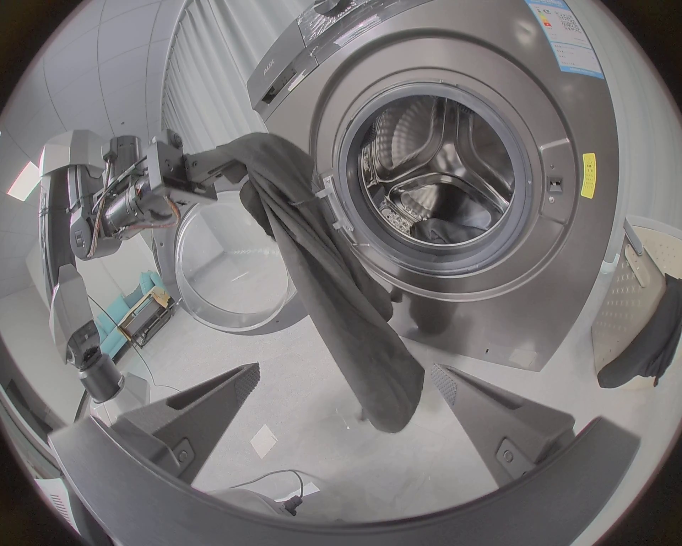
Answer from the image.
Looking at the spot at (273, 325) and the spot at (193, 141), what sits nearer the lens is the spot at (273, 325).
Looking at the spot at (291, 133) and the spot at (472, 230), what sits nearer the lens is the spot at (291, 133).
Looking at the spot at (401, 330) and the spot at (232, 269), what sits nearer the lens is the spot at (232, 269).
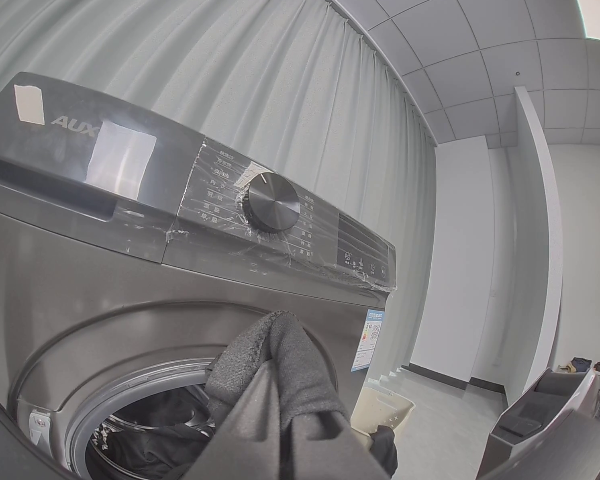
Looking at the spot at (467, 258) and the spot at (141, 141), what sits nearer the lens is the spot at (141, 141).
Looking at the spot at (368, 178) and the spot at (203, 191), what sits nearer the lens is the spot at (203, 191).
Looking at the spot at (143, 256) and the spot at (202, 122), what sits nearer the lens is the spot at (143, 256).
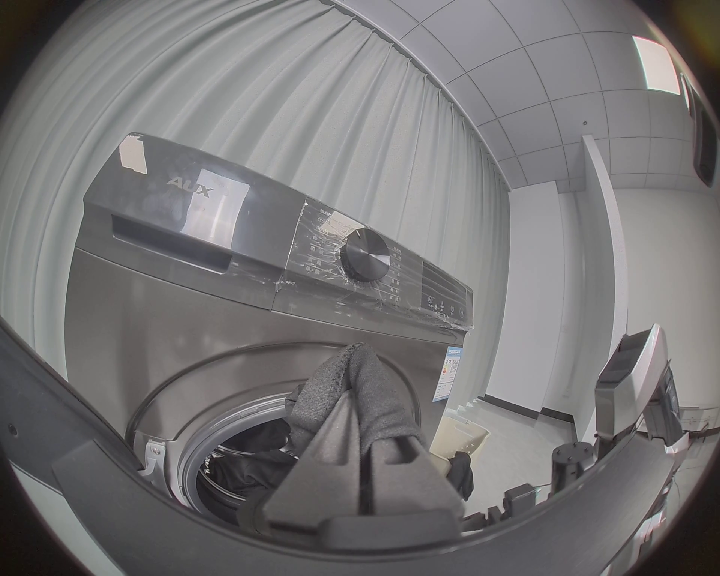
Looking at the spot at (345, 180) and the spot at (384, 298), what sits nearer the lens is the spot at (384, 298).
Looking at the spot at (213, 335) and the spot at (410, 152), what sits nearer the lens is the spot at (213, 335).
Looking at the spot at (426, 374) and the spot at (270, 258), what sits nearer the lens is the spot at (270, 258).
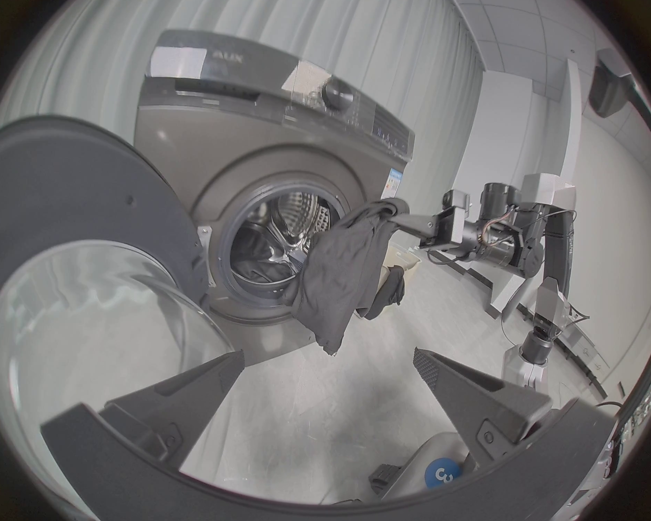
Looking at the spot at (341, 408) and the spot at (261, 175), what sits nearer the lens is the spot at (261, 175).
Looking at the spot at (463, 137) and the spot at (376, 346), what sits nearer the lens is the spot at (376, 346).
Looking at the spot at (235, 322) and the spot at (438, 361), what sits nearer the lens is the spot at (438, 361).
